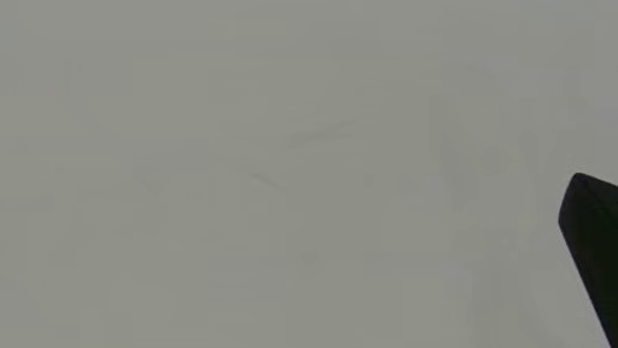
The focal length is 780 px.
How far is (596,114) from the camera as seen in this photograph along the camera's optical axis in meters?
0.341

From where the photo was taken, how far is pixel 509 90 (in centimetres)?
35.3

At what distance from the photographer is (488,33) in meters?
0.384

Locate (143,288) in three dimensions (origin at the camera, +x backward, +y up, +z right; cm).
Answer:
(-27.8, -4.2, -6.1)

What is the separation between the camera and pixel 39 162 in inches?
12.88

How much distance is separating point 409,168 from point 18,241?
0.158 m

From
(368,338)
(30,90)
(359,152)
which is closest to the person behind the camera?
(368,338)

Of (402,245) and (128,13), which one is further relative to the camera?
(128,13)

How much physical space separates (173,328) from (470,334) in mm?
101

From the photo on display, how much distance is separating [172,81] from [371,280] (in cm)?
14.5

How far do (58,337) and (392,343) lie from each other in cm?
11.5

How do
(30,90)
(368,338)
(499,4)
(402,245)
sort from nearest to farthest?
(368,338) → (402,245) → (30,90) → (499,4)

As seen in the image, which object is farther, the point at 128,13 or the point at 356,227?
the point at 128,13

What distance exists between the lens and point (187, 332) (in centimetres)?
26.4

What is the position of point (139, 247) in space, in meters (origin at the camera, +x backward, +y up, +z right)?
(-0.293, -0.028, -0.065)

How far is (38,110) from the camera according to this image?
1.153ft

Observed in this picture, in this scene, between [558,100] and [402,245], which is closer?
[402,245]

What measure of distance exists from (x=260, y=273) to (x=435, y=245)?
65 mm

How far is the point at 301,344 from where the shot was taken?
0.856 feet

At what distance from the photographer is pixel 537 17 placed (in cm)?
39.2

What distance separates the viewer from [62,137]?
13.33 inches

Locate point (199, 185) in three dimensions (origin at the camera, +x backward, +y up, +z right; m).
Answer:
(-0.315, -0.005, -0.045)

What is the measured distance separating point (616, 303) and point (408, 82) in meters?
0.255
